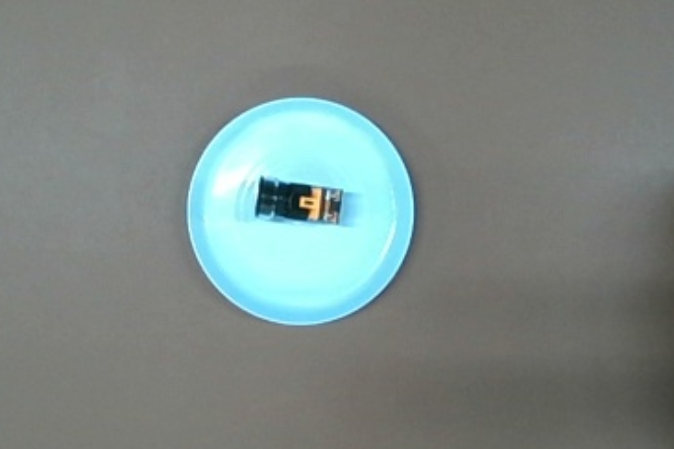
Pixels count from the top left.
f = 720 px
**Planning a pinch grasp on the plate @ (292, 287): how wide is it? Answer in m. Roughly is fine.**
0.19 m.

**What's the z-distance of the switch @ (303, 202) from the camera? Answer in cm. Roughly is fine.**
57 cm.

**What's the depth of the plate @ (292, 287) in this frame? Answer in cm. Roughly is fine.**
60 cm.

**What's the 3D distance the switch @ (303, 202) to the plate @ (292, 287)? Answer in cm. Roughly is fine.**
8 cm.

